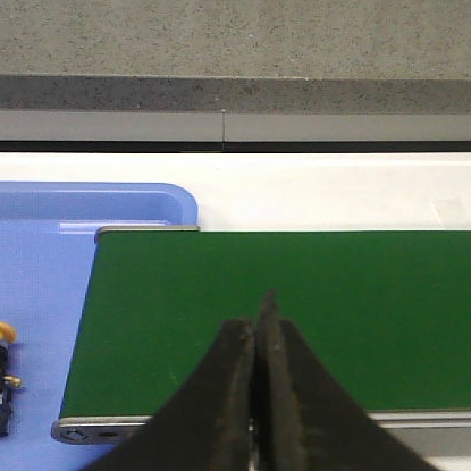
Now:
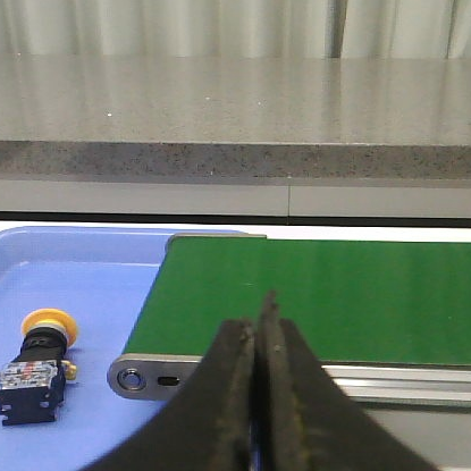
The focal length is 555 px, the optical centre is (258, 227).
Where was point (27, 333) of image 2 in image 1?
out of view
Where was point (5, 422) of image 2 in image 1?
out of view
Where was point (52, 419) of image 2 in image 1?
[6, 434]
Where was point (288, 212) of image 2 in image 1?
[223, 138]
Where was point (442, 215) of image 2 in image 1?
[378, 140]
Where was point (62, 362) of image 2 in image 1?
[6, 380]
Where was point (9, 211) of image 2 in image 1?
out of view
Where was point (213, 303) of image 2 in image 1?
[147, 332]
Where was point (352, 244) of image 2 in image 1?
[283, 237]
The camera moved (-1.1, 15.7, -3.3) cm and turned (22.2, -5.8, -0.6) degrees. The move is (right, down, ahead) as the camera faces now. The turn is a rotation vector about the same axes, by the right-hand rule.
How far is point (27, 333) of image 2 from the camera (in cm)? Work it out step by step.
In image 1: out of view, so can't triangulate
Estimated depth ≈ 38.1 cm
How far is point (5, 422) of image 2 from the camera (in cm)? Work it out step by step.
In image 1: out of view, so can't triangulate
Estimated depth ≈ 34.1 cm
